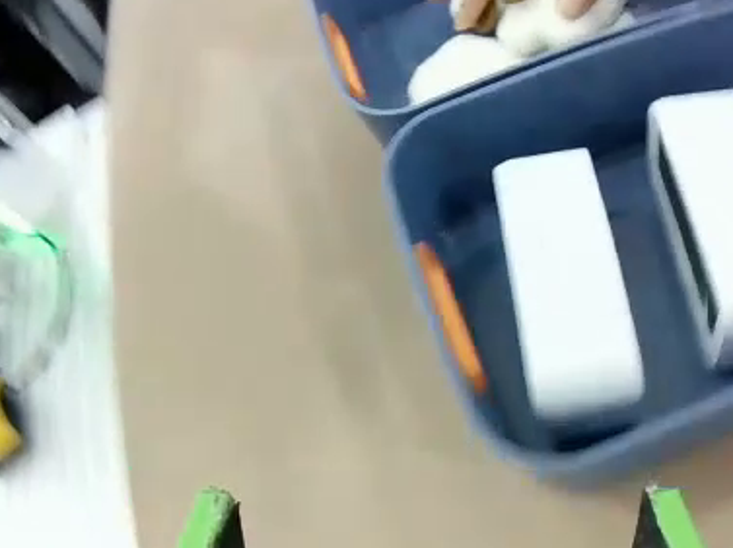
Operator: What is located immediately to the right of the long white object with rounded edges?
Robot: Another white object with a dark front panel
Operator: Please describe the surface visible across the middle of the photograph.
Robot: It is a plain, light brown surface that appears slightly blurred.
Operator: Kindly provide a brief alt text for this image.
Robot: Blurred robot wrist view of storage containers
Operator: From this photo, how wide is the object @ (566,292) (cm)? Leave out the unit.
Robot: 5.0
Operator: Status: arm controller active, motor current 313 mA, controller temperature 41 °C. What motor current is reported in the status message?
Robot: The reported motor current is 313 mA.
